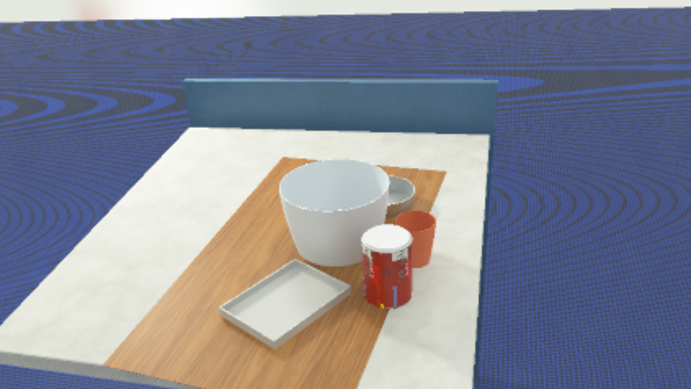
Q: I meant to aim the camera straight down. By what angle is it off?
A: 61°.
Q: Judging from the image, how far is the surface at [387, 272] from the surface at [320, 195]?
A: 29.3 cm.
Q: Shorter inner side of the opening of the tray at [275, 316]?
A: 11.9 cm.
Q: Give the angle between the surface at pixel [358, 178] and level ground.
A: 83°.
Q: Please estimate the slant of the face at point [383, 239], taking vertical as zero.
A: 89°.
